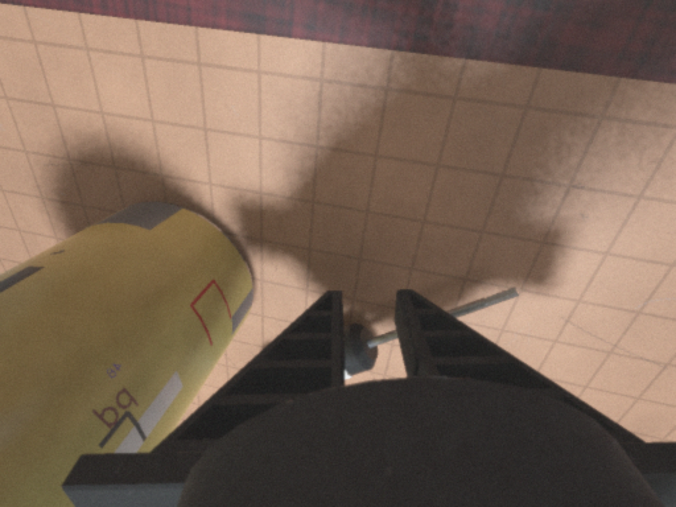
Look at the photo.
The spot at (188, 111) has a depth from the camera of 11 centimetres.
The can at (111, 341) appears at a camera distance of 8 centimetres.
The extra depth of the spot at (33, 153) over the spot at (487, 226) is 2 centimetres.
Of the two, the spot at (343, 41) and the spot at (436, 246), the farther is the spot at (436, 246).
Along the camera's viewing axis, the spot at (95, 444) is 7 centimetres out.
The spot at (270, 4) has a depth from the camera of 10 centimetres.
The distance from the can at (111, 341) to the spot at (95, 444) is 2 centimetres.
